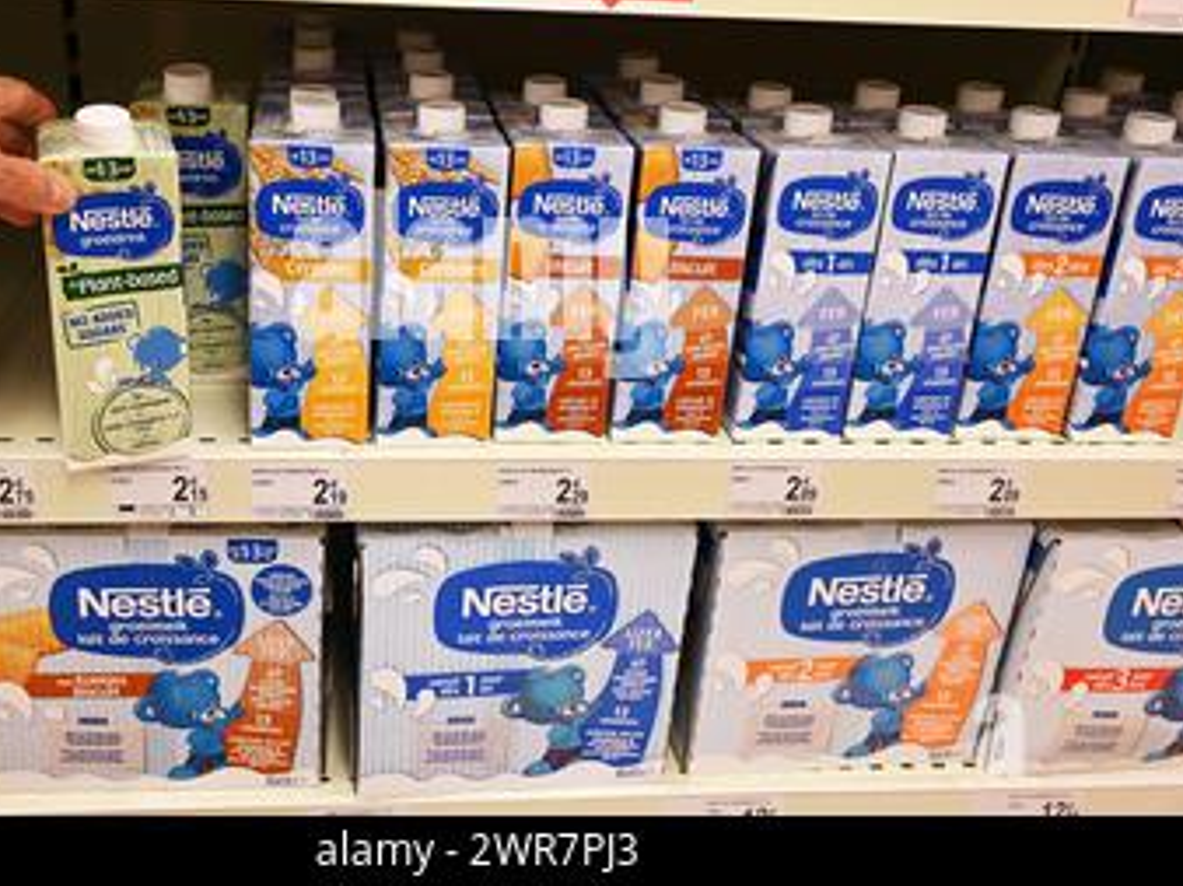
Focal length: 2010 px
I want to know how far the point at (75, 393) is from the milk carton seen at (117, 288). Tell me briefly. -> Roughly 0.07 m.
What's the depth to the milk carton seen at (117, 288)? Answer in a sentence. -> It's roughly 1.28 m from the lens.
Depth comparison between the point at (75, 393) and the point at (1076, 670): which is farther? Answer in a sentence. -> The point at (1076, 670) is the more distant one.
